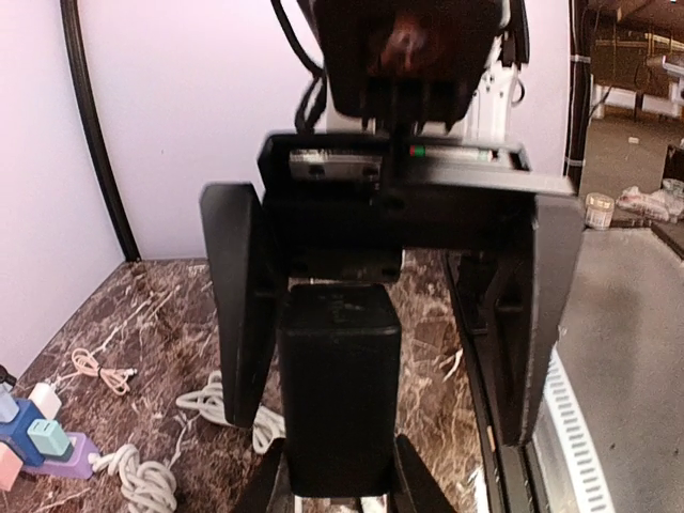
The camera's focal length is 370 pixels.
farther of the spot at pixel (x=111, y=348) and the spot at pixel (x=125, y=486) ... spot at pixel (x=111, y=348)
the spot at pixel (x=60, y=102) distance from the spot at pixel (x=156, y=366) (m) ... 0.603
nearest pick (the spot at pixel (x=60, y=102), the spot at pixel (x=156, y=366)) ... spot at pixel (x=156, y=366)
